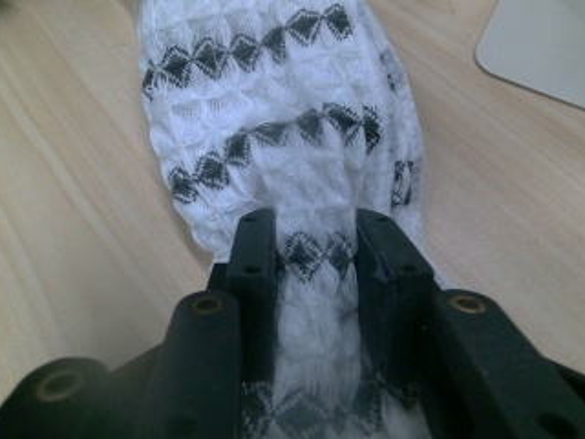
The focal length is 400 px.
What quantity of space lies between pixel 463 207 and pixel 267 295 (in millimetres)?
81

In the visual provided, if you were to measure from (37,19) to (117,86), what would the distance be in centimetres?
5.4

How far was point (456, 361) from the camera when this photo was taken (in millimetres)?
62

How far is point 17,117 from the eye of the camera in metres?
0.141

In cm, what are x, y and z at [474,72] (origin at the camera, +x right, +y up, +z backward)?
(6.6, 5.4, -14.7)

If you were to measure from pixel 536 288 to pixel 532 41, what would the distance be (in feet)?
0.312

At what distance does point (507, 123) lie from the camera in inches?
5.45

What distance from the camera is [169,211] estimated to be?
11.7 cm

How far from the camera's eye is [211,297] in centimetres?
7.0

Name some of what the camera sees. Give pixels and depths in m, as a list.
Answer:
- white sock (284,138): 0.111 m

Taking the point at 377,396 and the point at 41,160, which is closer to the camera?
the point at 377,396

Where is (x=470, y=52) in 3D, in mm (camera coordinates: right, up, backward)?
(66, 63, -150)

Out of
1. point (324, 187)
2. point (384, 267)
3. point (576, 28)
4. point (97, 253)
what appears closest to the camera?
point (384, 267)

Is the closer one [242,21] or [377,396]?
[377,396]

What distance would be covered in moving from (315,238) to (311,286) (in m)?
0.011

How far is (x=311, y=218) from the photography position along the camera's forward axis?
0.317 feet

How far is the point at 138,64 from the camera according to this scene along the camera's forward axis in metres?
0.148

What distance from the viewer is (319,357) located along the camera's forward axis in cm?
8.7
